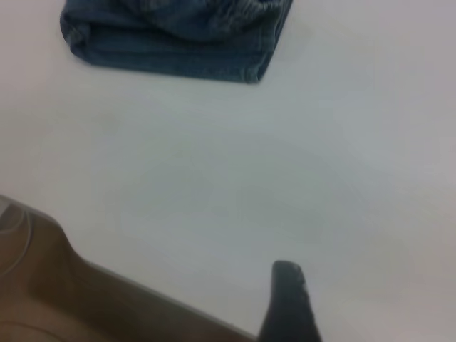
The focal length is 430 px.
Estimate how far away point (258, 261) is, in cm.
41.5
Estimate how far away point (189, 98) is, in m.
0.52
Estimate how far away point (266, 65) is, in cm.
53.6
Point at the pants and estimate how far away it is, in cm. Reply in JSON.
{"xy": [179, 39], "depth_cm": 54.1}
